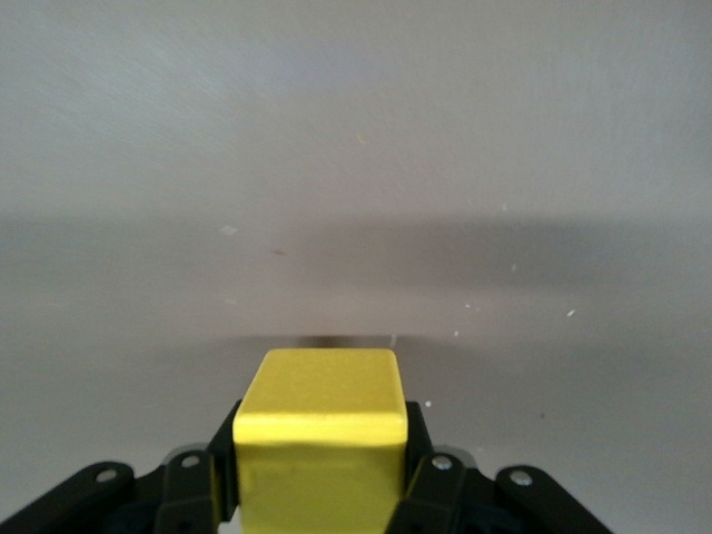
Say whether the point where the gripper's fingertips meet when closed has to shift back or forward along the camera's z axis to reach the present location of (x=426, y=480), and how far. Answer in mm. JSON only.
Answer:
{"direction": "back", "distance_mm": 57}

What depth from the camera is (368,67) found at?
0.549ft

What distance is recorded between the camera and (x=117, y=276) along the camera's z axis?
0.186 m

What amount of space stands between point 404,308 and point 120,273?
0.125 metres

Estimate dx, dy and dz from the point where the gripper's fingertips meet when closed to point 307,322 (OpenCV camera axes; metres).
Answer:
(-0.012, -0.036, 0.029)

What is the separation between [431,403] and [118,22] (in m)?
0.206

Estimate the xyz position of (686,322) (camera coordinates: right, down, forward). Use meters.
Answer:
(0.151, 0.025, 0.196)

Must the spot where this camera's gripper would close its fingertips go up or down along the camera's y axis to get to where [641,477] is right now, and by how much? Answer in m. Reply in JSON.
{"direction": "down", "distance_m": 0.046}

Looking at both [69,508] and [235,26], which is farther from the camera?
[235,26]

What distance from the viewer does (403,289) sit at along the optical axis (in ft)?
0.622

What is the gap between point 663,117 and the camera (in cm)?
17.4

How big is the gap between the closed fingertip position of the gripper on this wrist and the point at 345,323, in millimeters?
46

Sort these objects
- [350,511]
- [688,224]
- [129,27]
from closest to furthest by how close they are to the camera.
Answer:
[350,511], [129,27], [688,224]

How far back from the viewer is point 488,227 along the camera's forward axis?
7.23 inches

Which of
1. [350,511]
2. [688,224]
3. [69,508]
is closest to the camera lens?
[69,508]

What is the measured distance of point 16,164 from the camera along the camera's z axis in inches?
6.85

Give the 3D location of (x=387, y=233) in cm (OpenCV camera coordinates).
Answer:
(1.2, -1.5, 18.3)

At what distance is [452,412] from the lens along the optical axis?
205 mm

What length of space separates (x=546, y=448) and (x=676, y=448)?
0.215 ft

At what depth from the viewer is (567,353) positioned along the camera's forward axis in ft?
0.651

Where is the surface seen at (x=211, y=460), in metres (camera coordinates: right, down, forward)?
(-0.040, 0.052, 0.117)

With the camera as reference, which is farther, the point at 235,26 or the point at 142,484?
the point at 235,26

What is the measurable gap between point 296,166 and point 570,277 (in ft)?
0.421

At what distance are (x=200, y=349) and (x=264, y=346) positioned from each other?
0.029 meters

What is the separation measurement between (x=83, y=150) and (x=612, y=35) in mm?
215

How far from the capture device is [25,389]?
198mm

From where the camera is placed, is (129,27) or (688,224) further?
(688,224)
